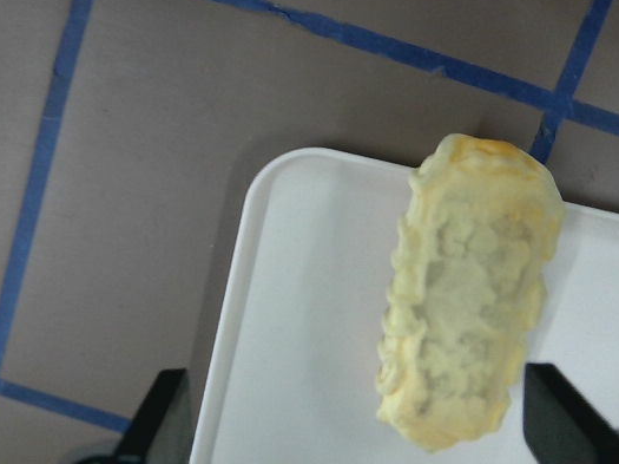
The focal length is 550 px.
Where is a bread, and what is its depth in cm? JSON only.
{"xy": [481, 222], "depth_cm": 23.2}
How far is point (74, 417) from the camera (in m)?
0.305
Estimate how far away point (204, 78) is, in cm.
27.0
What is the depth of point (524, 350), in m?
0.253
